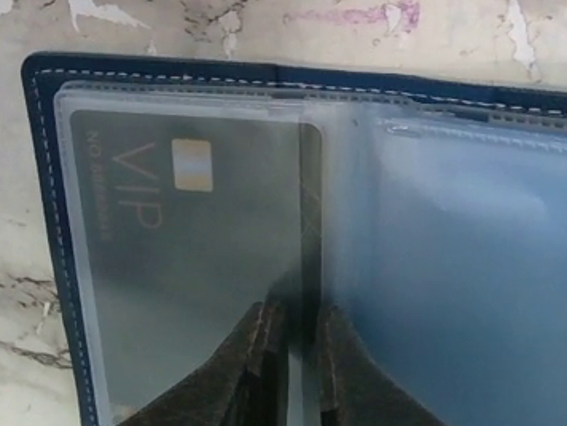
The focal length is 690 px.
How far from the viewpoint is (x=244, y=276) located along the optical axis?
0.487 feet

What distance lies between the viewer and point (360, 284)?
0.139 metres

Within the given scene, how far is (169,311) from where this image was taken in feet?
0.521

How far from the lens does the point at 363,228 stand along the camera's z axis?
13.5 centimetres

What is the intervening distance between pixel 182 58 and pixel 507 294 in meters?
0.081

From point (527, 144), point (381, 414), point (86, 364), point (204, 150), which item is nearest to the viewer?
point (381, 414)

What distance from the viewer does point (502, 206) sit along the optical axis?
0.124m

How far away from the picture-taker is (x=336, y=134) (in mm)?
132

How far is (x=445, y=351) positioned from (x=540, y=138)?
0.153ft

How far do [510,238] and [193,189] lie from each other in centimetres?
6.4

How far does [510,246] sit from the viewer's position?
0.126m

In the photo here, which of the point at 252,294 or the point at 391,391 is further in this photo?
the point at 252,294

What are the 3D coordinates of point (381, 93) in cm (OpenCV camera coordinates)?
(1.9, -2.3, 13.1)

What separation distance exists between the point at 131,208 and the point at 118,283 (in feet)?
0.065

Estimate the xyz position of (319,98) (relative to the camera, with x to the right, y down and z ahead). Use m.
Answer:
(0.007, -0.022, 0.134)

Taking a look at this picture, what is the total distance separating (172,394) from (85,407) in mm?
100

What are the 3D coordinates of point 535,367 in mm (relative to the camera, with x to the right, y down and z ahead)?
(50, 30, 132)

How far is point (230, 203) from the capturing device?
0.144 metres

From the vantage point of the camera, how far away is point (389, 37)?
5.11 inches

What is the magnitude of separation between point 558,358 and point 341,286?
0.045 meters

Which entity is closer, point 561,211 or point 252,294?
point 561,211

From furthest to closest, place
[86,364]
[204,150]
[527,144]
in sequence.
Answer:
[86,364] > [204,150] > [527,144]

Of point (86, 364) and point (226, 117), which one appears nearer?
point (226, 117)
